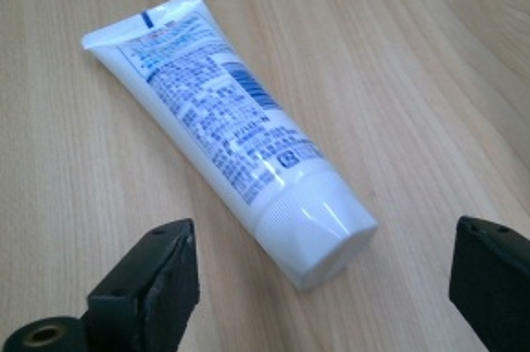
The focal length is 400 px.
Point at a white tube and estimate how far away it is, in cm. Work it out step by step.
Pixel: (164, 50)
Edges: (196, 168), (273, 99)
Span in the image = sqrt((273 - 196)**2 + (168 - 99)**2) = 103 px
Real span ~ 3.9 cm
Depth = focal length * real span / span in the image = 400 * 3.9 / 103 = 15.1 cm
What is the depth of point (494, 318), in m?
0.083
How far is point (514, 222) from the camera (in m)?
0.174
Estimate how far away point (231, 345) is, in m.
0.150
